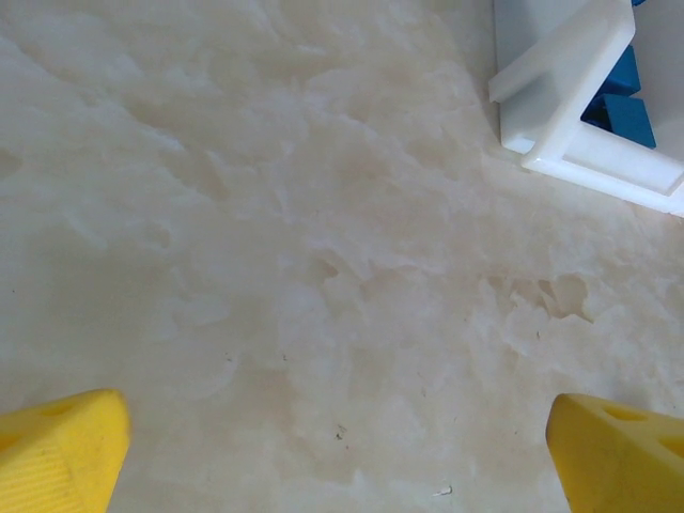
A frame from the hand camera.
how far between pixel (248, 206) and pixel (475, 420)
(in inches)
5.6
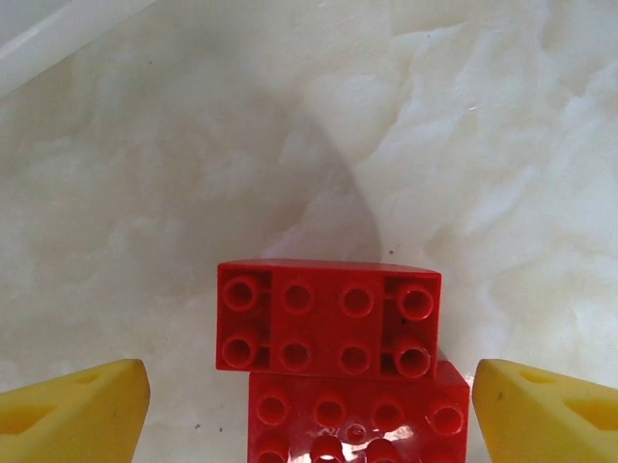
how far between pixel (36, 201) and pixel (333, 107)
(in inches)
4.3
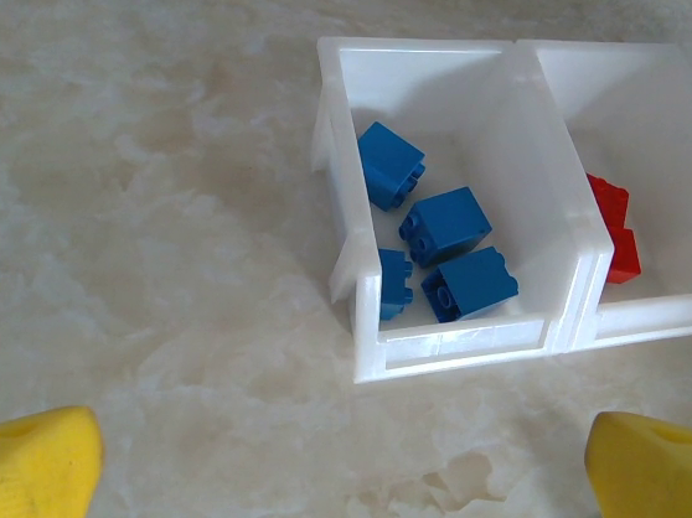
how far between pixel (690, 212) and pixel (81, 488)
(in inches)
14.0
